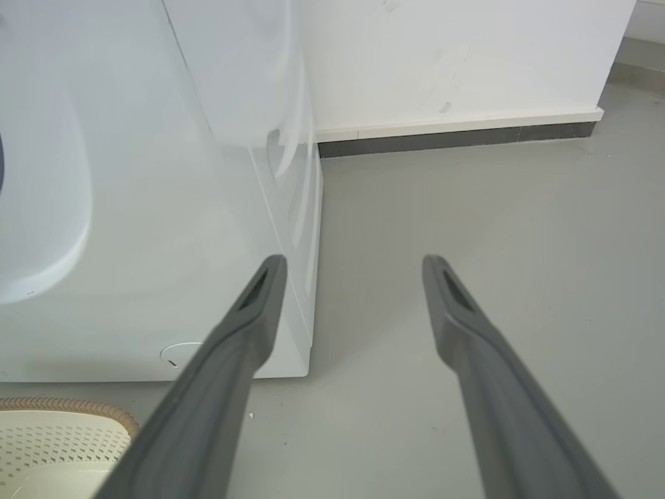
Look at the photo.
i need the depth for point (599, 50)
About 26.7 in.
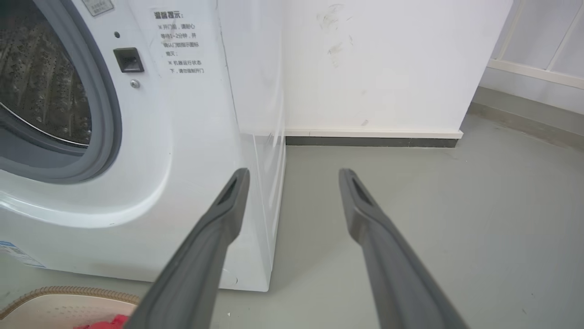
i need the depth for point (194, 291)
About 2.3 in.
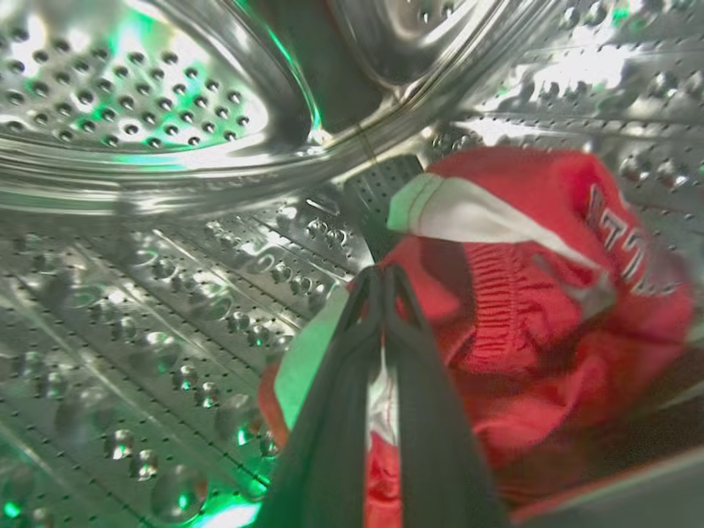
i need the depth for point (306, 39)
About 10.2 in.
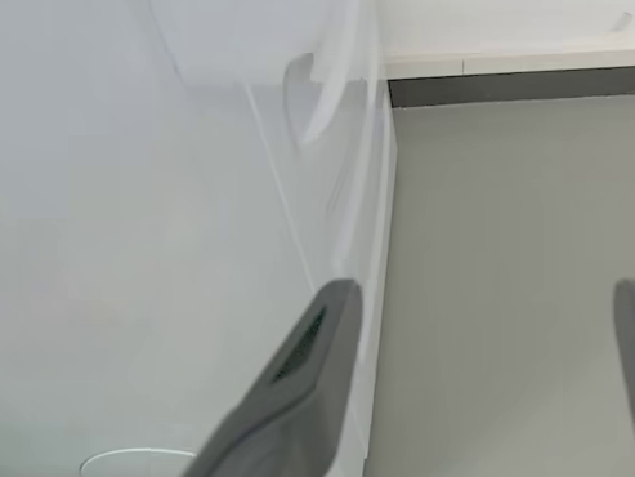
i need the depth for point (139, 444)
About 16.3 in.
